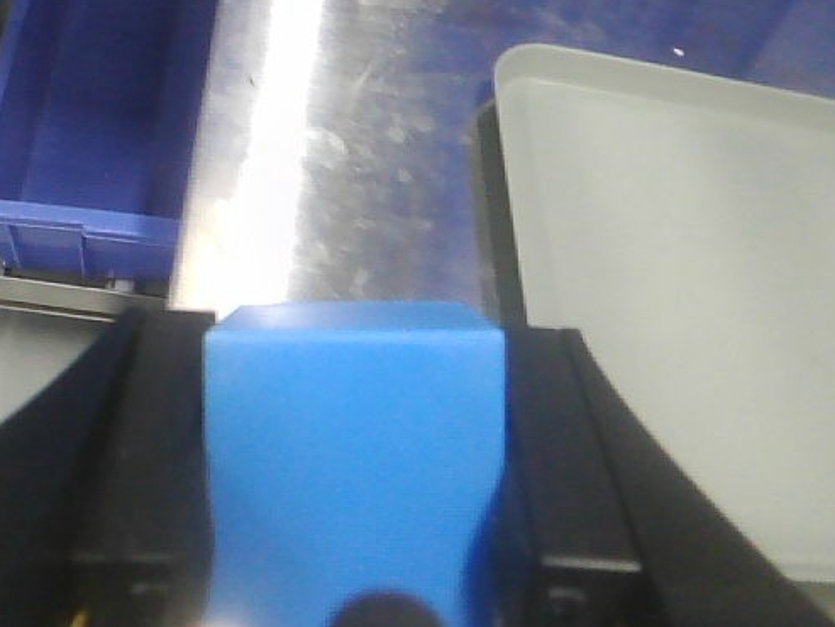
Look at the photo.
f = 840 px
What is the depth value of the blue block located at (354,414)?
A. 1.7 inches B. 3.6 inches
B.
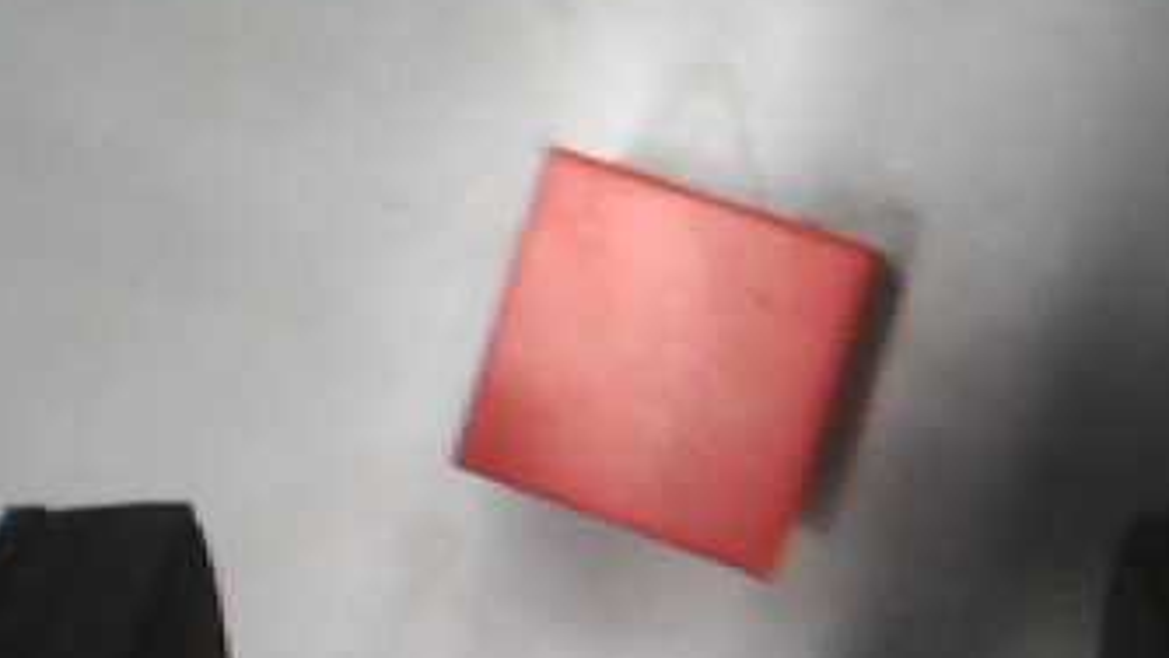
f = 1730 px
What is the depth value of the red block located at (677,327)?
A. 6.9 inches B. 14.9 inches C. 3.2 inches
A.
